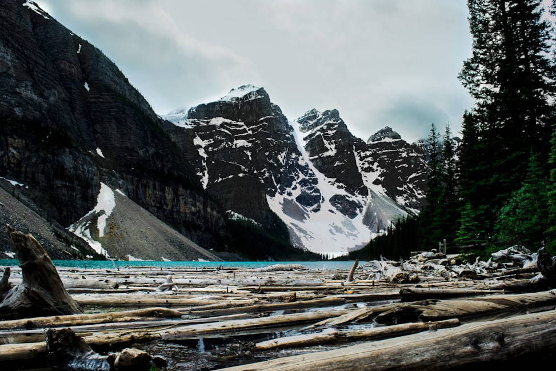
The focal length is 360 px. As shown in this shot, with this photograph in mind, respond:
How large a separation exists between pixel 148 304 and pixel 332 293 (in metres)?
5.59

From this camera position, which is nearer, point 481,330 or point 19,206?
point 481,330

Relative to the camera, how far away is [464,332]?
12.6 feet

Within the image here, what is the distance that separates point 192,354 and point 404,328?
3161 millimetres

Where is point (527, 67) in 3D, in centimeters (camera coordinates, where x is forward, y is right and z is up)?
(2967, 2052, 970)

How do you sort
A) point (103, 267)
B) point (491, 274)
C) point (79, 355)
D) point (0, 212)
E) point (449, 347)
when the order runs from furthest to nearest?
point (0, 212) → point (103, 267) → point (491, 274) → point (79, 355) → point (449, 347)

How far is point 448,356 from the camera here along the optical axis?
3.54m

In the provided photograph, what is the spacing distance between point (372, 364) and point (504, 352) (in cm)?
165

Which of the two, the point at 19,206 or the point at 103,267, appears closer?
the point at 103,267

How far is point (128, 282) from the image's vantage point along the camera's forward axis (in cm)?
1634

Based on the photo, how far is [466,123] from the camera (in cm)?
3918

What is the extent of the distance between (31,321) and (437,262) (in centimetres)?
2687

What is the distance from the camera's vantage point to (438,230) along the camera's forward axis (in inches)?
1809

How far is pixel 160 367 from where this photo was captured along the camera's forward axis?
4249mm

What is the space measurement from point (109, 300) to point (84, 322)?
359 centimetres

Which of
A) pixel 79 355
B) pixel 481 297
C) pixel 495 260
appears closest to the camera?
pixel 79 355

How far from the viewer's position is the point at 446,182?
51.6m

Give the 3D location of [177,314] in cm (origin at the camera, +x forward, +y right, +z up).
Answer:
(792, -220, -282)

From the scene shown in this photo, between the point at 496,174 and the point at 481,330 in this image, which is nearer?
the point at 481,330

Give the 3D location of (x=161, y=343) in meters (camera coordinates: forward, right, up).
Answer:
(5.45, -1.75, -2.38)

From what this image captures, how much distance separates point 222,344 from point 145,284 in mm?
11494

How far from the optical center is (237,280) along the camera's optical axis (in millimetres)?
18336

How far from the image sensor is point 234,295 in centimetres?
1136
